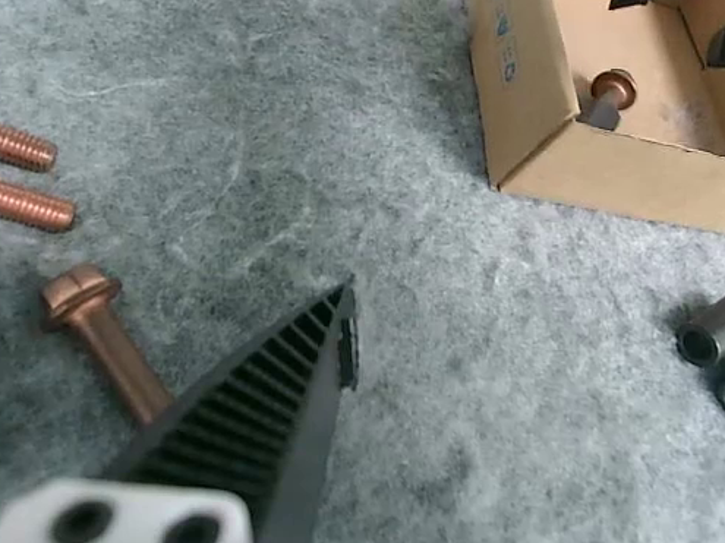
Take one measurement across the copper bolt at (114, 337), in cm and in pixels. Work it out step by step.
Real span ≈ 3.7 cm
Edges: (55, 280), (164, 385)
Span in the image = √((164 - 55)² + (385 - 280)²) = 151 px
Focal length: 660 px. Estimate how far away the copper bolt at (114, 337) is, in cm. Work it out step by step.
Depth = focal length · real span / span in the image = 660 · 3.7 / 151 = 16.2 cm
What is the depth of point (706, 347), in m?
0.26
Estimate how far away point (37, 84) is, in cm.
19.8
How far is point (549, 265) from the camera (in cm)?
24.8
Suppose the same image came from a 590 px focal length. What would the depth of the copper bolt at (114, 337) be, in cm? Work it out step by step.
Depth = focal length · real span / span in the image = 590 · 3.7 / 151 = 14.5 cm
